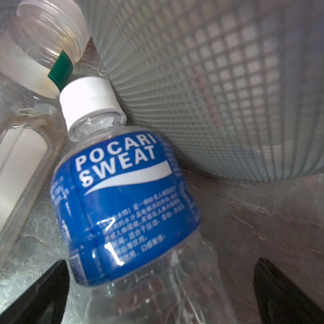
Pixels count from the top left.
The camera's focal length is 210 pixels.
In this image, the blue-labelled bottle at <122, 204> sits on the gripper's left.
